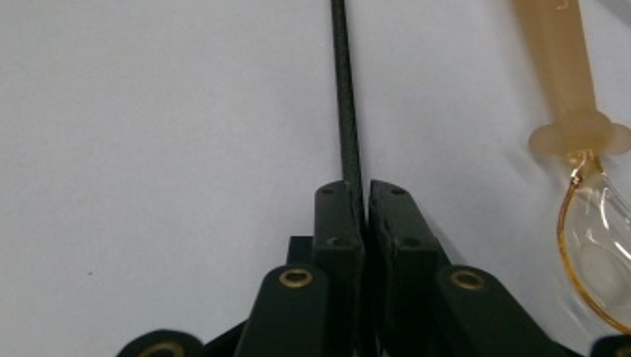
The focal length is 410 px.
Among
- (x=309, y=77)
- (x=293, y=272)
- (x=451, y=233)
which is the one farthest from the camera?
(x=309, y=77)

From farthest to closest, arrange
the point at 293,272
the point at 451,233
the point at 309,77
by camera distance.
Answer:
1. the point at 309,77
2. the point at 451,233
3. the point at 293,272

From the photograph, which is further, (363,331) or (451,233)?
(451,233)

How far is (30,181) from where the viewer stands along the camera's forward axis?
0.12 metres

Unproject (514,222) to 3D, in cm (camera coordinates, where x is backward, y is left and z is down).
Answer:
(-11.0, -5.5, 1.2)

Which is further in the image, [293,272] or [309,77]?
[309,77]

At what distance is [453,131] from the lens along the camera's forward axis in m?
0.12

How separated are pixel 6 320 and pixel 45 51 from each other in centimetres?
9.1

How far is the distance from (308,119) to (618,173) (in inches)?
3.57

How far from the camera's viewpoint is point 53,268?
11.3 centimetres

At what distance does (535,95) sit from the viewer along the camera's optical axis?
0.12 metres

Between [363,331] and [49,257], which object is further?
[49,257]

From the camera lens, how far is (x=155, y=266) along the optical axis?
11.2cm

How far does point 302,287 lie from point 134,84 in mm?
103

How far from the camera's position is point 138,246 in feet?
0.37

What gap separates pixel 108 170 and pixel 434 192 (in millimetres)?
98

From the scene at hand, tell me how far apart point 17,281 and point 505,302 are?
0.406ft

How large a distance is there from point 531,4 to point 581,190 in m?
0.06

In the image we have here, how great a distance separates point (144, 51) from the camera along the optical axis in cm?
14.0

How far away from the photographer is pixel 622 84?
124mm

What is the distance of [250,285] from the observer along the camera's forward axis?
10.8 cm

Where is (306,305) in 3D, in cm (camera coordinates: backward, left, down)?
(-6.0, 0.1, 1.9)

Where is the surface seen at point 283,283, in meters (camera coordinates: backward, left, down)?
(-0.066, 0.005, 0.017)
